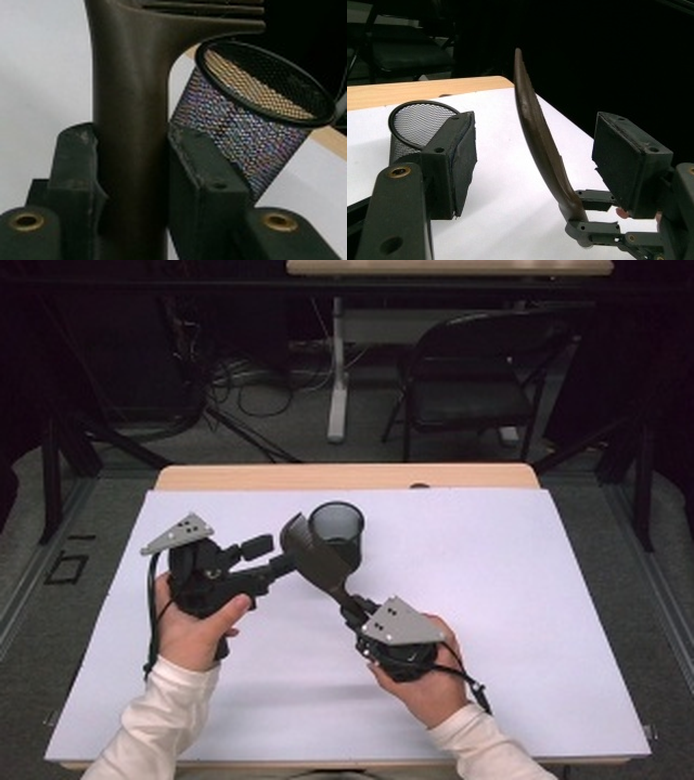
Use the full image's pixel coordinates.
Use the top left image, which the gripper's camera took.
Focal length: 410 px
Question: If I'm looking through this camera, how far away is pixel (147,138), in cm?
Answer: 8.6 cm

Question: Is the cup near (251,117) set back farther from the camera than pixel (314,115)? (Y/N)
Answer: N

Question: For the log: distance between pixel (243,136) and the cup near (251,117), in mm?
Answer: 14 mm

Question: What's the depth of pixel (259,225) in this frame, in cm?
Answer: 6.7 cm

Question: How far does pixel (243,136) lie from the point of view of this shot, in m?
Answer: 0.246 m

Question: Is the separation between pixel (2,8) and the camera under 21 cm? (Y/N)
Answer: N

